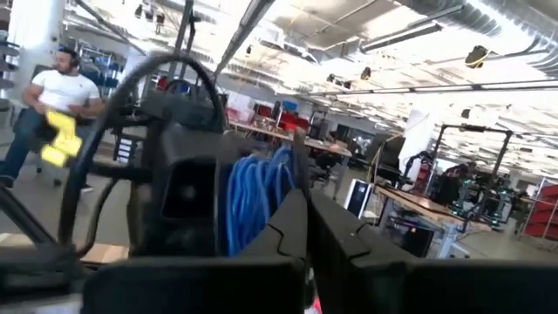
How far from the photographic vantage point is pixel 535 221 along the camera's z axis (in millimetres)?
4766

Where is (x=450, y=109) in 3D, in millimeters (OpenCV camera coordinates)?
(2893, -758, 4660)

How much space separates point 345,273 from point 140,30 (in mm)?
6080

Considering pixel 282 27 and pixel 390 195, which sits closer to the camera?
pixel 390 195

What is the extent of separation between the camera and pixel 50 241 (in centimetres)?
53.0

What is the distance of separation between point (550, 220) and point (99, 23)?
852.3cm

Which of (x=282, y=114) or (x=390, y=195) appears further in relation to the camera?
(x=282, y=114)

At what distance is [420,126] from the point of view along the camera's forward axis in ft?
13.424

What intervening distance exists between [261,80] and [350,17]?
6.593 ft

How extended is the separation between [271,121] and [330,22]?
201.3cm

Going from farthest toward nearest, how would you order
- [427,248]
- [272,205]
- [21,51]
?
[21,51] > [427,248] > [272,205]

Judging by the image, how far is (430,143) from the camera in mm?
3969

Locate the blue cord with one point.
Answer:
(251, 194)

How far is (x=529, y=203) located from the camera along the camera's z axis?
15.891 feet

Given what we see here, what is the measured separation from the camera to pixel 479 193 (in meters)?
3.425

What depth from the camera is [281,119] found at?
537.7 cm

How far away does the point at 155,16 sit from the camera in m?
5.033

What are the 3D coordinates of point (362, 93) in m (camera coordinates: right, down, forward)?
(1.638, -1.185, 5.440)
